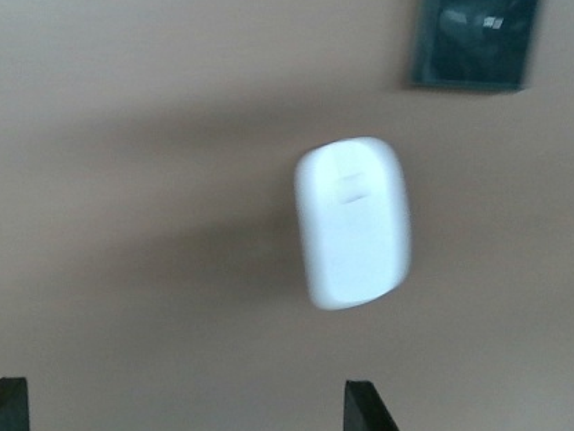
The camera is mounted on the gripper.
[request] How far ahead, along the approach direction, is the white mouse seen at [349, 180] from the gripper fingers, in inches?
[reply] Approximately 6.4 in
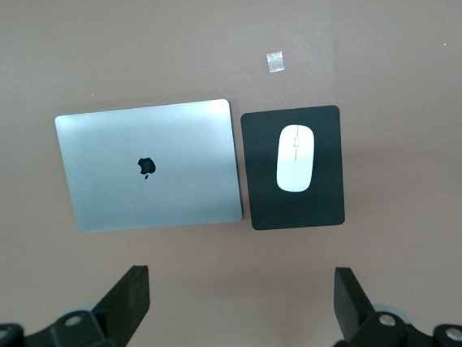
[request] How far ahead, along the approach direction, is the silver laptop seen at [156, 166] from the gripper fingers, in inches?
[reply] Approximately 15.0 in
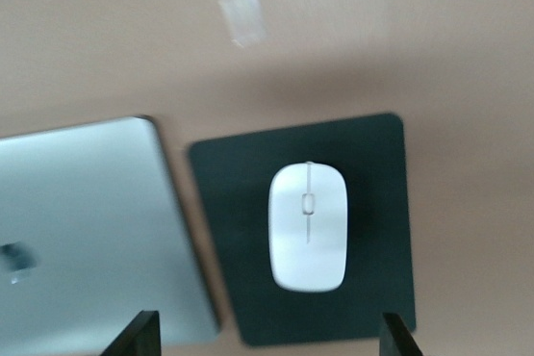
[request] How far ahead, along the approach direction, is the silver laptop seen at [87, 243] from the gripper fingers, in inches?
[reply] Approximately 5.7 in
